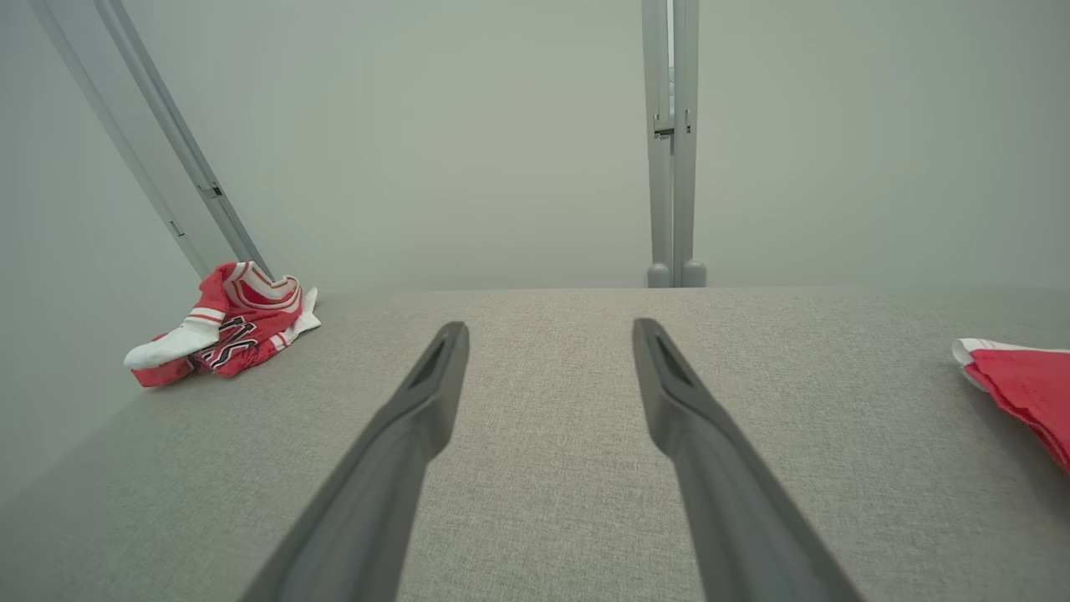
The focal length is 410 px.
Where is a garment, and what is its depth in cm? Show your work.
Position in the image: (251, 314)
Edge pixels: (201, 297), (246, 366)
Span in pixels = √((246 - 201)² + (366 - 297)²) = 82 px
True span ≈ 9.0 cm
Depth = focal length × true span / span in pixels = 410 × 9.0 / 82 = 45.0 cm
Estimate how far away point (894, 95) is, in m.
0.52
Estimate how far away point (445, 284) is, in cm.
88.6
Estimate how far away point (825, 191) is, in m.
0.61
